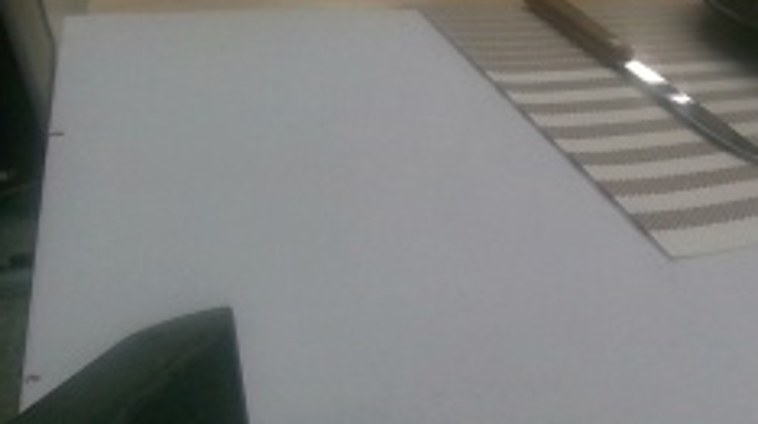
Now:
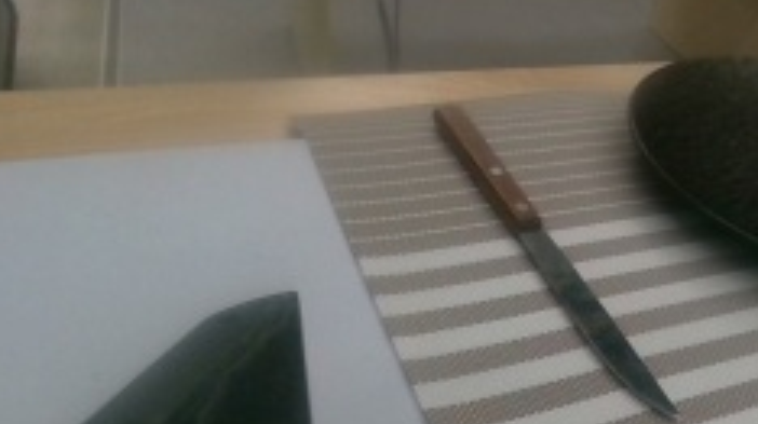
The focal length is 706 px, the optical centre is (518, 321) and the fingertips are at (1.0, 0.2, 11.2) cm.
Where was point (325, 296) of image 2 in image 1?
[463, 92]
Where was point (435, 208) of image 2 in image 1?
[539, 49]
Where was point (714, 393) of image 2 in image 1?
out of view
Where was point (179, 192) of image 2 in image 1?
[322, 33]
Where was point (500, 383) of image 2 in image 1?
[625, 143]
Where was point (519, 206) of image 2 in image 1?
[614, 41]
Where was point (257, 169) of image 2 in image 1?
[381, 24]
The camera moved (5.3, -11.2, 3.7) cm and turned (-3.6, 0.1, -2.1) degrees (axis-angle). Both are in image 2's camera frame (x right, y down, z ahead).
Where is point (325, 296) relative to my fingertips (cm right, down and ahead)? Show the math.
Same point in image 1: (463, 92)
Lens distortion: small
With the camera's turn undone = (463, 92) rotated by (3.6, -0.1, 2.1) degrees = (470, 40)
Disparity in y = 40 - 296 = -256 px
Pixels from centre = 40 - 321 = -281 px
Depth = (focal length * move down - pixels from centre * move ahead) / disparity = (706 * (-11.2) - (-281) * 3.7) / (-256) = (-7907.2 - (-1039.7)) / (-256) = -6867.5 / (-256) = 26.8 cm
Right of the camera = (x - centre x) * depth / focal length = (325 - 518) * 26.8 / 706 = -7.3 cm
Down from the camera = (y - centre y) * depth / focal length = (296 - 321) * 26.8 / 706 = -0.9 cm
From the fingertips = (right, down, depth) - fingertips = (-7.3, -0.9, 26.8) - (1.0, 0.2, 11.2) = (-8.3, -1.1, 15.6) cm
Is that point where the fingertips would close? no
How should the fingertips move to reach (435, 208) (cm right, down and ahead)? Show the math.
Same point in image 1: (539, 49)
Lens distortion: small
With the camera's turn undone = (539, 49) rotated by (3.6, -0.1, 2.1) degrees = (549, -2)
Disparity in y = -2 - 208 = -210 px
Pixels from centre = -2 - 321 = -323 px
Depth = (focal length * move down - pixels from centre * move ahead) / disparity = (706 * (-11.2) - (-323) * 3.7) / (-210) = (-7907.2 - (-1195.1)) / (-210) = -6712.1 / (-210) = 32.0 cm
Right of the camera = (x - centre x) * depth / focal length = (435 - 518) * 32.0 / 706 = -3.8 cm
Down from the camera = (y - centre y) * depth / focal length = (208 - 321) * 32.0 / 706 = -5.1 cm
From the fingertips = (right, down, depth) - fingertips = (-3.8, -5.1, 32.0) - (1.0, 0.2, 11.2) = (-4.8, -5.3, 20.8) cm
Is that point where the fingertips would close? no
